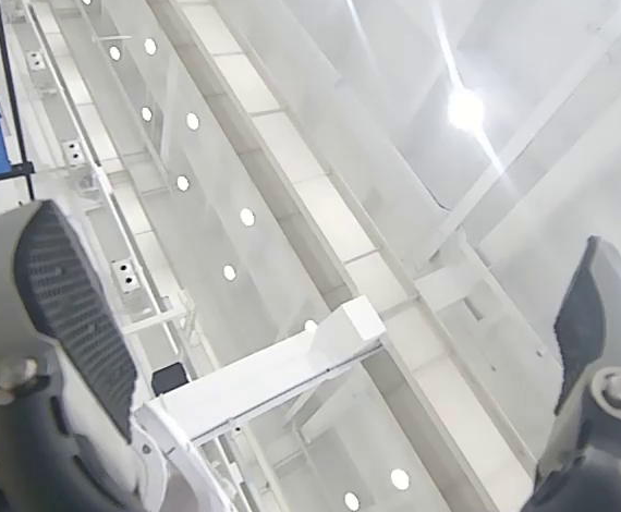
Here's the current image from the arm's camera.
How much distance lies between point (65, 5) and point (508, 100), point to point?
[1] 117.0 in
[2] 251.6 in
2
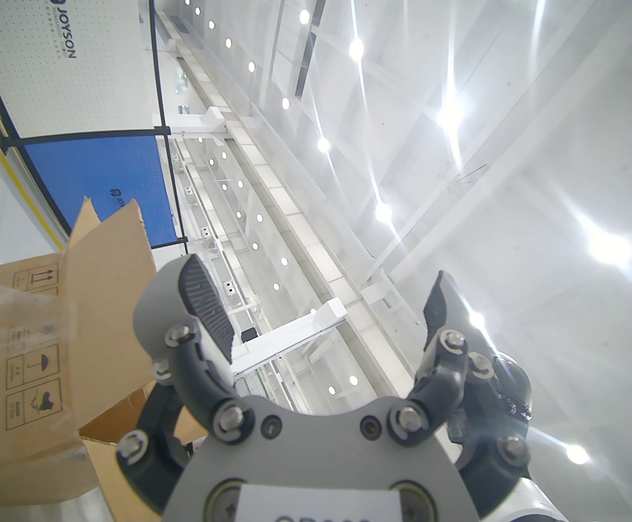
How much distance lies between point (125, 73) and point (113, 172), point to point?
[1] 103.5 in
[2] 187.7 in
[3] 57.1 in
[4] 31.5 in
4
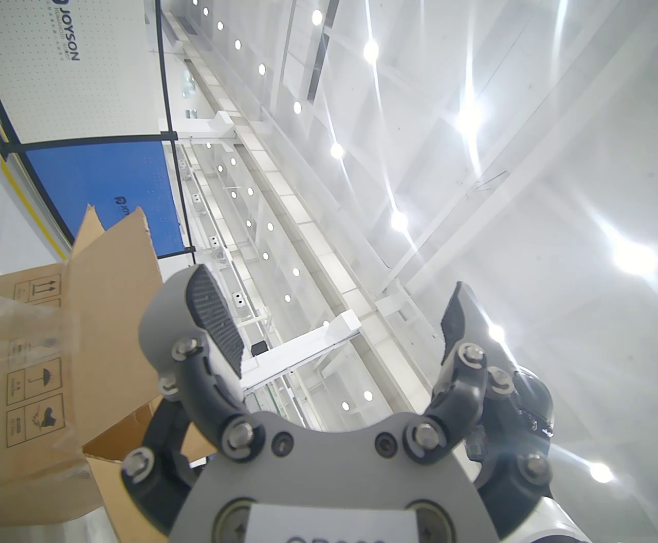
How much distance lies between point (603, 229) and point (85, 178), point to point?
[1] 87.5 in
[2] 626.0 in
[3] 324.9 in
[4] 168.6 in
4
